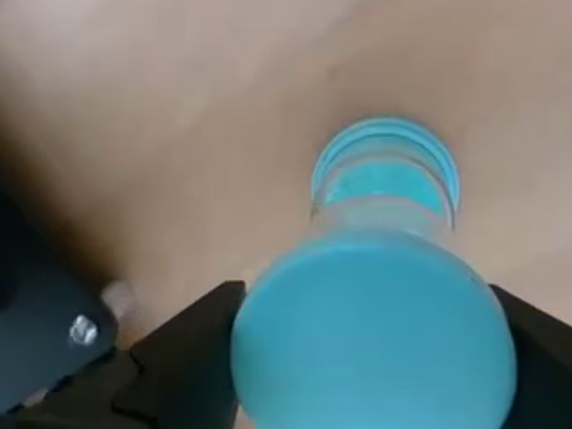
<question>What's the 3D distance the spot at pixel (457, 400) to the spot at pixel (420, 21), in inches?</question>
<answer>4.5in.</answer>
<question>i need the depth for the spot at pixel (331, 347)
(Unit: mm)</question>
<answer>85mm.</answer>
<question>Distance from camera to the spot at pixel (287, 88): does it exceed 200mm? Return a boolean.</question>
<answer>False</answer>
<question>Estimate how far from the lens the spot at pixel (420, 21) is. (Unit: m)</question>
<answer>0.160m.</answer>
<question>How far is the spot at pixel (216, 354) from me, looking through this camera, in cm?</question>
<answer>8.4cm.</answer>
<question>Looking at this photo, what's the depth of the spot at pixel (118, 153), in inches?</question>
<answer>7.5in.</answer>
